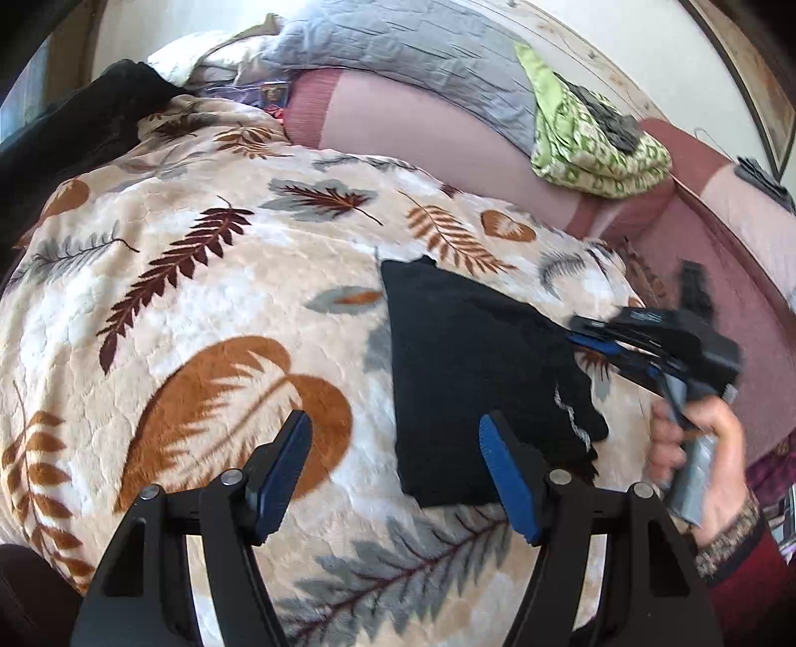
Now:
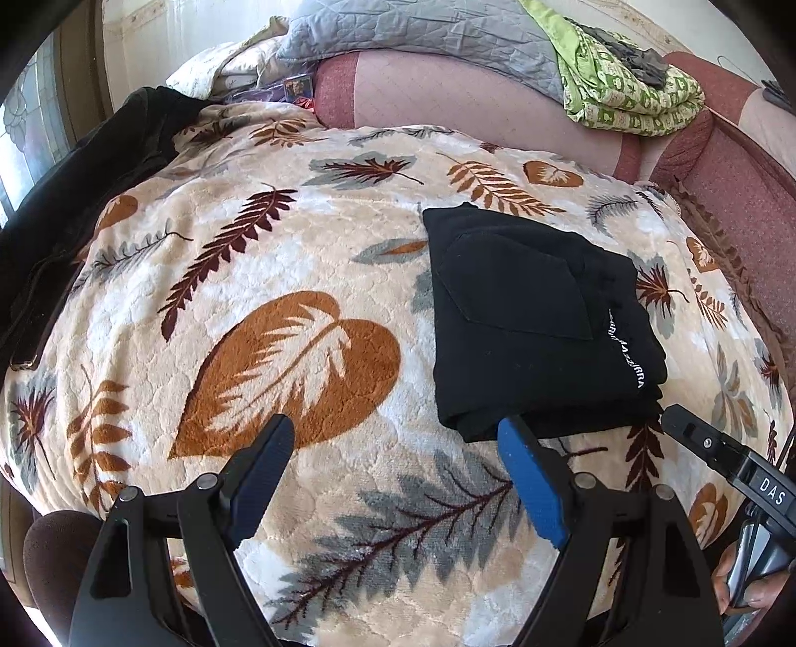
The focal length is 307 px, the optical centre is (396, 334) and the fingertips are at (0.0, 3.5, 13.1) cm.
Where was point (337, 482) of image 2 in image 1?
[293, 548]
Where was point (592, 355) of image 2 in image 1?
[541, 422]
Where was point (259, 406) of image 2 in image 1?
[208, 466]
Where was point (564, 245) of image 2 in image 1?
[519, 314]
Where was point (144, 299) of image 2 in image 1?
[83, 317]
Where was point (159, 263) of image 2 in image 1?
[101, 274]
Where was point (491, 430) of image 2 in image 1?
[443, 501]
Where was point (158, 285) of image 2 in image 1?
[99, 301]
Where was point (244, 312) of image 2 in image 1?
[189, 352]
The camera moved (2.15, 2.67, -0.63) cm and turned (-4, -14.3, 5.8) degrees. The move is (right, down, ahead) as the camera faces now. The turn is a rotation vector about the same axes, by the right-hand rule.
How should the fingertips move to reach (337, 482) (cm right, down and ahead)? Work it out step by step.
Same point in image 1: (293, 548)
Lens distortion: too large to triangulate
Depth by eye ≈ 14.3 cm
Right of the camera ≈ -3.1 cm
Down from the camera ≈ 7.6 cm
From the fingertips = (right, down, depth) − fingertips = (-3.1, 7.6, 14.3) − (0.0, 3.5, 13.1) = (-3.1, 4.1, 1.2) cm
Between the fingers? no
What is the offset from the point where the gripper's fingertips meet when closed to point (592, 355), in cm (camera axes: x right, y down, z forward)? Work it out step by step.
Same point in image 1: (541, 422)
Lens distortion: too large to triangulate
Depth by eye ≈ 15.6 cm
Right of the camera ≈ 11.8 cm
Down from the camera ≈ 1.3 cm
From the fingertips = (right, down, depth) − fingertips = (11.8, 1.3, 15.6) − (0.0, 3.5, 13.1) = (11.8, -2.2, 2.5) cm
Between the fingers? no
